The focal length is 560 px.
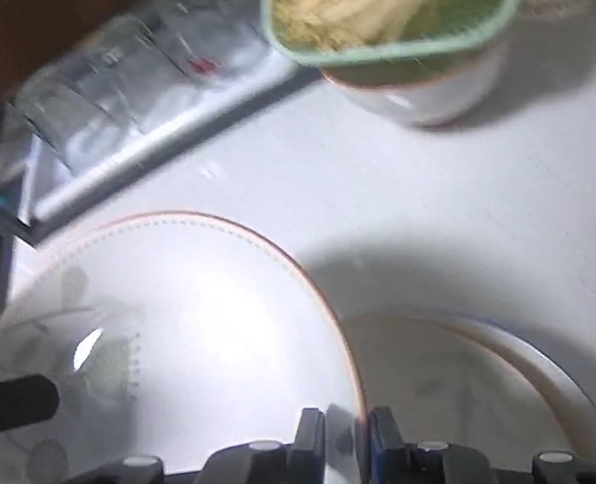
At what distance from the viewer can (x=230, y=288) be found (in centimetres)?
18.6

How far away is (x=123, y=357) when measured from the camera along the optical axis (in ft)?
0.661

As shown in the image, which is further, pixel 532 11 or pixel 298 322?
pixel 532 11

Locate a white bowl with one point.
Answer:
(431, 88)

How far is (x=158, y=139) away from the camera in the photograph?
40.9 centimetres

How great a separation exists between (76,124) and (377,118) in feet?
0.838

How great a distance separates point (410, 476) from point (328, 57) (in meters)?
0.219

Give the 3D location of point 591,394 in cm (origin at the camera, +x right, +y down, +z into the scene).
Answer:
(12.7, 6.5, 21.8)

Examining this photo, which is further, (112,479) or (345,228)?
(345,228)

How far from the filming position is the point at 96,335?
20.5cm

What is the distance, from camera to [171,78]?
426mm

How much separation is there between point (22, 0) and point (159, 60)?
12.2 centimetres

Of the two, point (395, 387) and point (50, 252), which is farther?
point (50, 252)

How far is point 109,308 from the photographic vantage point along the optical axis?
0.671 feet

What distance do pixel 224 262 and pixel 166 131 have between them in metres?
0.253

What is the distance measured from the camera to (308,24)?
0.282 meters

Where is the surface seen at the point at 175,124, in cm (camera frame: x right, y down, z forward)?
(-9.0, -8.7, 40.7)

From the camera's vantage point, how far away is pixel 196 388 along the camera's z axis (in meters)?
0.189
